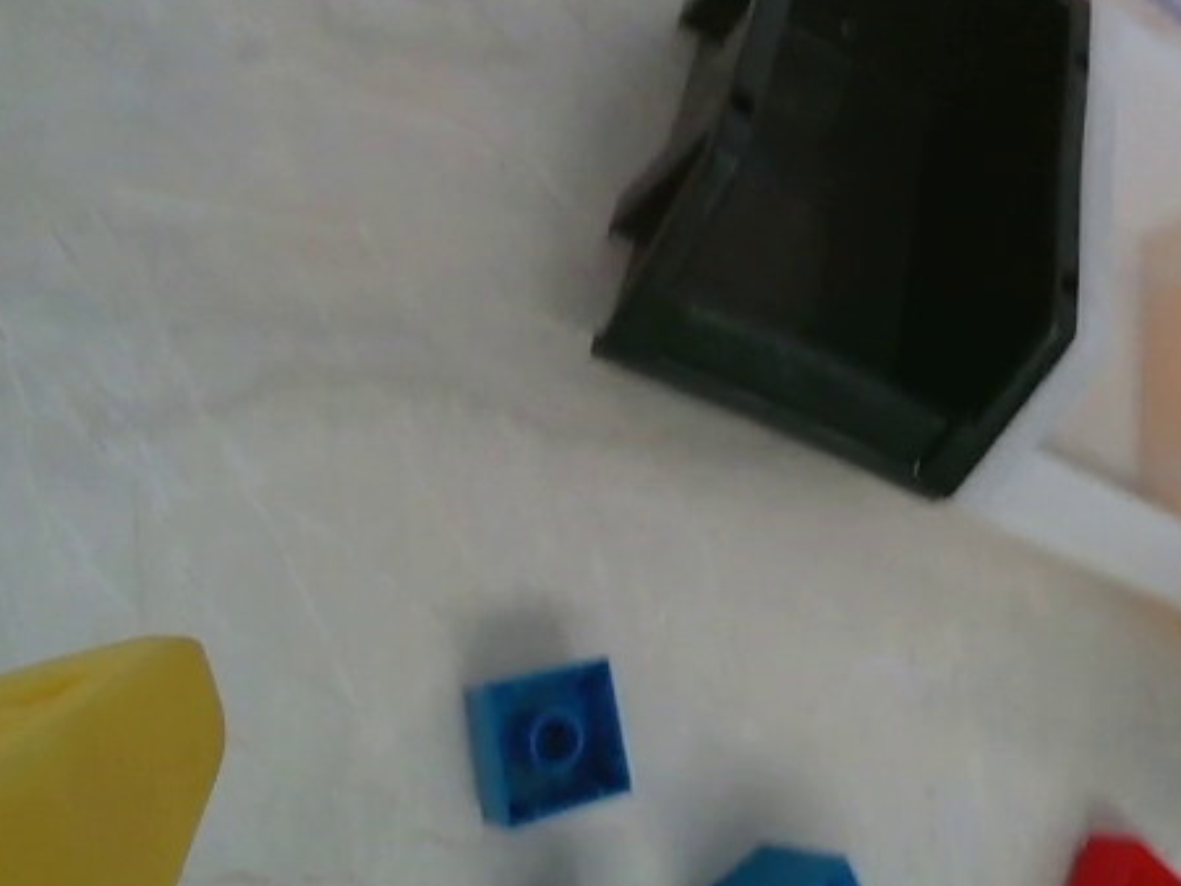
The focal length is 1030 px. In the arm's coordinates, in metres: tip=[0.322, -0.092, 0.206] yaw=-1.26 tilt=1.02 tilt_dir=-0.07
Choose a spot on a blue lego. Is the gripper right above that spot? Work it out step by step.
Blue lego: at (544, 735)
Going straight down, the gripper lands at: (320, 761)
Gap right in the picture ≈ 0.046 m
Gap up in the picture ≈ 0.006 m
Picture right, in the arm's axes = (cos(yaw), sin(yaw)) = (cos(-1.26), sin(-1.26)) = (0.306, -0.952)
Picture up, in the arm's axes = (-sin(yaw), cos(yaw)) = (0.952, 0.306)
Move = gap right × picture right + gap up × picture up = 0.046 × (0.306, -0.952) + 0.006 × (0.952, 0.306) = (0.020, -0.042) m
Goal = tip + move = (0.322, -0.092) + (0.020, -0.042) = (0.342, -0.134) m
Length of the move = √(0.020² + (-0.042)²) = 0.047 m
Lined up (within 0.02 m)? 0.047 ≥ 0.02, so no
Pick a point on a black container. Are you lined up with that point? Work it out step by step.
Black container: at (853, 218)
Going straight down, the gripper lands at: (320, 761)
Gap right in the picture ≈ 0.152 m
Gap up in the picture ≈ 0.180 m
Picture right, in the arm's axes = (cos(yaw), sin(yaw)) = (cos(-1.26), sin(-1.26)) = (0.306, -0.952)
Picture up, in the arm's axes = (-sin(yaw), cos(yaw)) = (0.952, 0.306)
Move = gap right × picture right + gap up × picture up = 0.152 × (0.306, -0.952) + 0.180 × (0.952, 0.306) = (0.218, -0.090) m
Goal = tip + move = (0.322, -0.092) + (0.218, -0.090) = (0.540, -0.182) m
Length of the move = √(0.218² + (-0.090)²) = 0.236 m
Lined up (within 0.02 m)? 0.236 ≥ 0.02, so no
